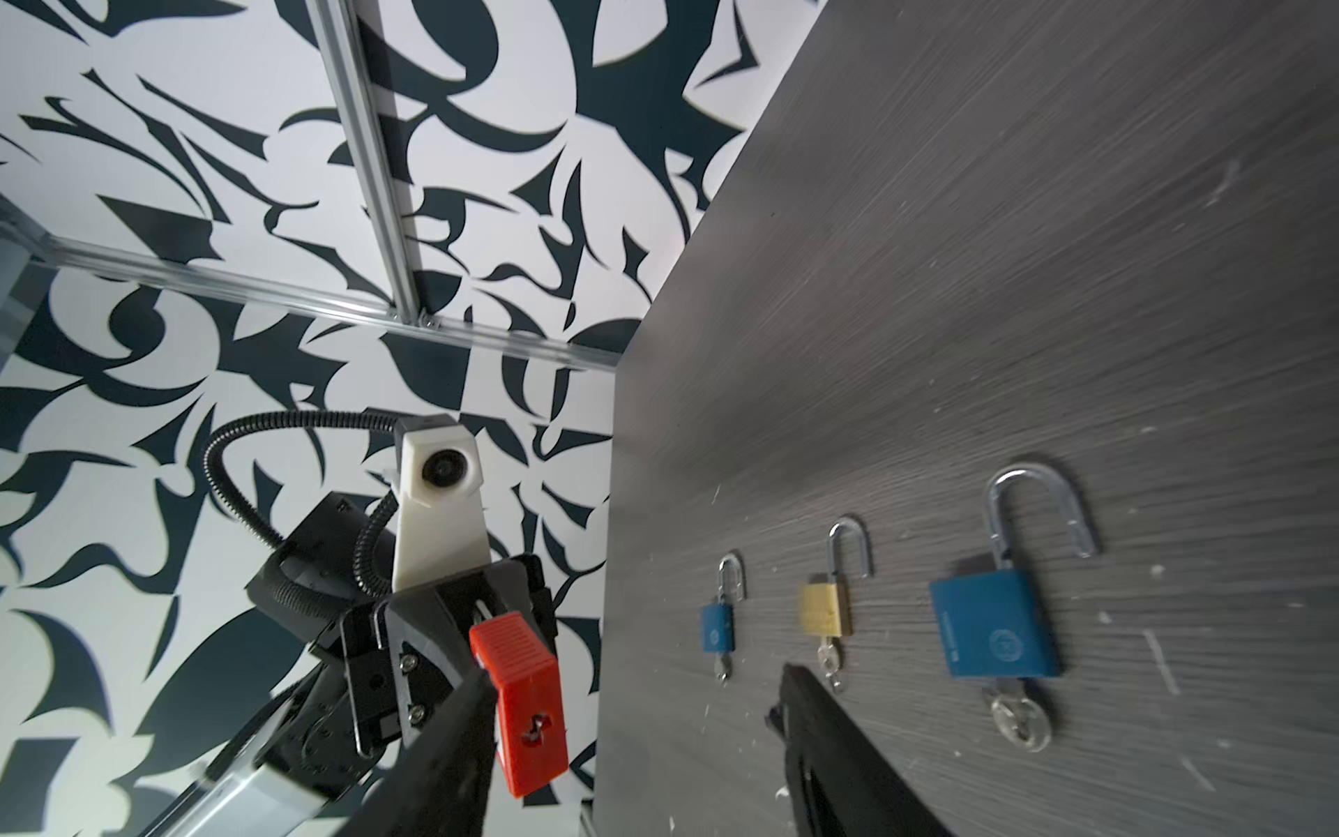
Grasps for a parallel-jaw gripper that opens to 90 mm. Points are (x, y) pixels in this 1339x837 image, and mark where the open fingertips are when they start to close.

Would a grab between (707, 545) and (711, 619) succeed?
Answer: No

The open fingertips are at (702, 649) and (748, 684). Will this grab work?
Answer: No

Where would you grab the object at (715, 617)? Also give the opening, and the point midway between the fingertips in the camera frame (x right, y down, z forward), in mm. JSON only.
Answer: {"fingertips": [[718, 660], [720, 581]], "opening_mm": 58, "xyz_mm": [68, 155, 397]}

